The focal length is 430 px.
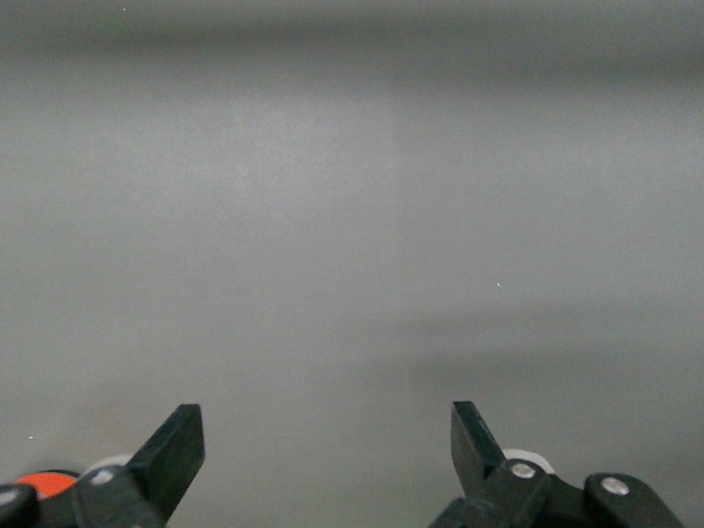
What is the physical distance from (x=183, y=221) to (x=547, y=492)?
57.9 cm

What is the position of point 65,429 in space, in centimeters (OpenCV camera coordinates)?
(-43.1, 23.9, 62.8)

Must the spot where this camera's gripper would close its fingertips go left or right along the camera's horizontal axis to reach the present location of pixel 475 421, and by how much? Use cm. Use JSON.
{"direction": "right", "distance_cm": 4.8}

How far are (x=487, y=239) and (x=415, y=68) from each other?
25.0cm

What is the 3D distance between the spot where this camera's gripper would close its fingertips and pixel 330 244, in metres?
0.44

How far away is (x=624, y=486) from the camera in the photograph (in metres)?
0.10

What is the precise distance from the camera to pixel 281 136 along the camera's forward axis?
1.889 ft

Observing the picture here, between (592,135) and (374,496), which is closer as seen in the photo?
(592,135)

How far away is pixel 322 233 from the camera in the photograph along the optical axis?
591mm

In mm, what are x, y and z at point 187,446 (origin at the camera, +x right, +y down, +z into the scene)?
(-55, 58, 138)

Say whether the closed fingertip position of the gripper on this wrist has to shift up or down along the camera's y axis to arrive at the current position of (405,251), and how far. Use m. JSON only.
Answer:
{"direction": "up", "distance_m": 0.086}

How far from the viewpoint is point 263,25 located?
559 mm

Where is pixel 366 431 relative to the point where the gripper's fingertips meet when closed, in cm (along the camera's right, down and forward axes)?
(2.7, 17.8, 46.2)

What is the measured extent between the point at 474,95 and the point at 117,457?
73.1cm

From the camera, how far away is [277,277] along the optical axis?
1.966ft

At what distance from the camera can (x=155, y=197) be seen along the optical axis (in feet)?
1.92

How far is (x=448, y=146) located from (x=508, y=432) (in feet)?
1.39

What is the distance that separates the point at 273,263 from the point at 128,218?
211 millimetres

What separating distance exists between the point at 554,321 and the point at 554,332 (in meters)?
0.02

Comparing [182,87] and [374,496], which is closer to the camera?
[182,87]

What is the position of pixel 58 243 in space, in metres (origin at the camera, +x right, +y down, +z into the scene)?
(-0.417, -0.035, 0.594)

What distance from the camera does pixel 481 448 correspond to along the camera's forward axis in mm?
118

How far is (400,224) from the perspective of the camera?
59.0cm

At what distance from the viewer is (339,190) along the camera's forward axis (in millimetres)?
584

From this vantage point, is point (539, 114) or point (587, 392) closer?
point (539, 114)
